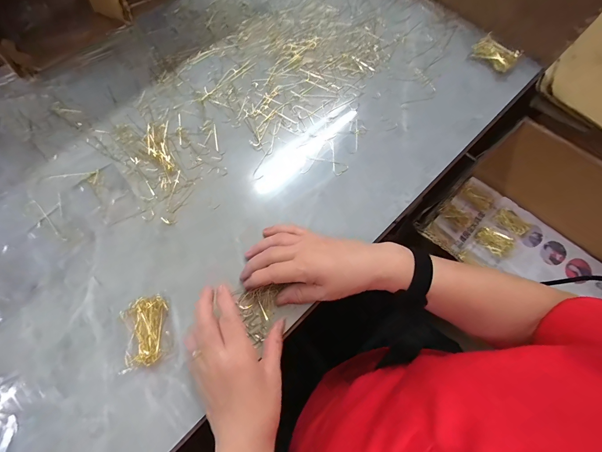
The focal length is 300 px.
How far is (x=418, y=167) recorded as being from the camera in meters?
0.428

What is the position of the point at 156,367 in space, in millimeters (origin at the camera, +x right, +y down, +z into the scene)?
(-154, 152, 320)

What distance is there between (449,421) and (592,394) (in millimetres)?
92

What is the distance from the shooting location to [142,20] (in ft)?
1.706

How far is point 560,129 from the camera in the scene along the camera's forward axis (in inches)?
22.43

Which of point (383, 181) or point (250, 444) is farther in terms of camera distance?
point (383, 181)

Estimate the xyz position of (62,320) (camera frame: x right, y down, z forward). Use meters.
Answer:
(-0.269, 0.107, 0.337)

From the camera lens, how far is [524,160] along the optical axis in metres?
0.599

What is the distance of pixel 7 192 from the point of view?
0.388 meters

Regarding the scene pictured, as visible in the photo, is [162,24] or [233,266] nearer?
[233,266]

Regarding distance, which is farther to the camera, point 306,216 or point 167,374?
point 306,216

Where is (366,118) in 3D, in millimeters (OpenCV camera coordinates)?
(101, -165, 458)

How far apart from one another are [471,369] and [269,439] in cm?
18.5

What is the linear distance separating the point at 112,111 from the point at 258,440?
47.4cm

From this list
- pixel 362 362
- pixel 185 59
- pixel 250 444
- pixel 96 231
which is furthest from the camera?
pixel 185 59

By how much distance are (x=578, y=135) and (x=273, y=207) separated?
602 millimetres

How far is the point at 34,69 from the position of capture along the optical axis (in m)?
0.463

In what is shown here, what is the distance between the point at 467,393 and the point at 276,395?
6.45 inches

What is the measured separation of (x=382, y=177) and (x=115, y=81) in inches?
17.34

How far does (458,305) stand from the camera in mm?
319

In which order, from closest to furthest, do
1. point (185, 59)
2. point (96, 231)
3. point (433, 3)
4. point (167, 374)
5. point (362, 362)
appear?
point (167, 374), point (96, 231), point (362, 362), point (185, 59), point (433, 3)

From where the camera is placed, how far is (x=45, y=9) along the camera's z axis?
0.498 meters

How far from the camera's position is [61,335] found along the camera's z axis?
0.330m
